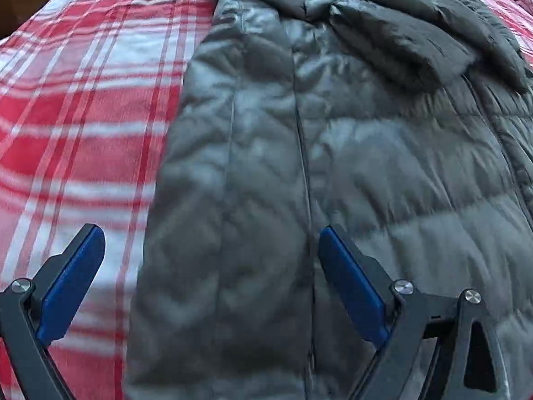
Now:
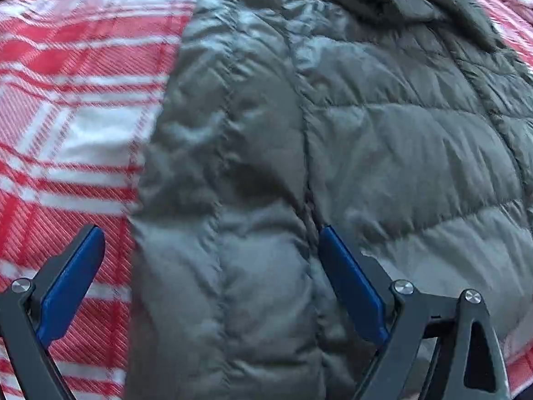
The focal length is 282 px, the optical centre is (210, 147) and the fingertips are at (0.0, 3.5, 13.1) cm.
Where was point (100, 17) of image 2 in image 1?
[77, 88]
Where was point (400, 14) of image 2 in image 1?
[439, 81]
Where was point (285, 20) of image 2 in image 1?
[298, 97]
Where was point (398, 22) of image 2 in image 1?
[435, 87]
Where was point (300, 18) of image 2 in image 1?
[317, 91]
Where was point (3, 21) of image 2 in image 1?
out of view
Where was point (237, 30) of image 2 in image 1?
[235, 141]
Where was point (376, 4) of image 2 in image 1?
[409, 64]
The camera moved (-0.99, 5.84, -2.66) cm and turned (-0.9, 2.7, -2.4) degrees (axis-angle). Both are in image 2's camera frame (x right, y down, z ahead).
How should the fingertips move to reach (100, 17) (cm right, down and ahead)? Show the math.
Same point in image 1: (77, 88)
Lens distortion: too large to triangulate
Depth ≈ 20.7 cm
Right of the camera ≈ -9.2 cm
Down from the camera ≈ -10.9 cm
Offset = (right, down, depth) − fingertips = (-9.2, -10.9, 20.7) − (0.0, 3.5, 13.1) = (-9.2, -14.4, 7.6) cm
If I closed now, would that point be between the fingertips? no
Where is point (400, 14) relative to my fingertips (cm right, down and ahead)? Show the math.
Same point in image 1: (439, 81)
Lens distortion: too large to triangulate
Depth ≈ 16.2 cm
Right of the camera ≈ 14.6 cm
Down from the camera ≈ -10.2 cm
Offset = (right, down, depth) − fingertips = (14.6, -10.2, 16.2) − (0.0, 3.5, 13.1) = (14.6, -13.7, 3.1) cm
If I closed now, would that point be between the fingertips? no
